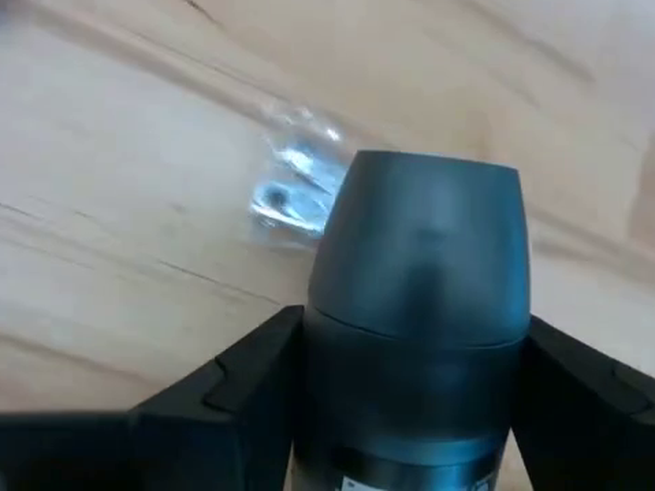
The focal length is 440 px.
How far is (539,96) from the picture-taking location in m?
0.153

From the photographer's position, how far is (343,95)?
13.8 centimetres

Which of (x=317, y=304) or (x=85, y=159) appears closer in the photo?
(x=317, y=304)

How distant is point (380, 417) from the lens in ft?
0.242

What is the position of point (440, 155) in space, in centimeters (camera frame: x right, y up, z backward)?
(3.7, 3.0, -14.3)

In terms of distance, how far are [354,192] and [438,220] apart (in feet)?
0.059

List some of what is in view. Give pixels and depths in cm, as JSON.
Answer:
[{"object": "dark grey oval mini bottle", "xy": [419, 272], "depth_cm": 7.3}]

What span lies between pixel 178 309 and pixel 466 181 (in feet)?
0.279

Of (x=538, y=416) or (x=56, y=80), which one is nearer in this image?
(x=538, y=416)

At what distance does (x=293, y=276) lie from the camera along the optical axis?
0.130 meters

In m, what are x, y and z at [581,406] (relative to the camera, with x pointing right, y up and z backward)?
(0.040, -0.025, -0.066)

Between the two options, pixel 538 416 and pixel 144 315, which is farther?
pixel 144 315

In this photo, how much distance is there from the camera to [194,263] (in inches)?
4.94

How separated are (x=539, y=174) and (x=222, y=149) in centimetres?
10.6

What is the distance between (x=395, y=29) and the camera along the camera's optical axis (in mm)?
144

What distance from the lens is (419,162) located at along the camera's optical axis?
0.256 feet

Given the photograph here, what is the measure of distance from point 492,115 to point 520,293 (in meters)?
0.091

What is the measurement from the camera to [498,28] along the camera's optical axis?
5.98 inches
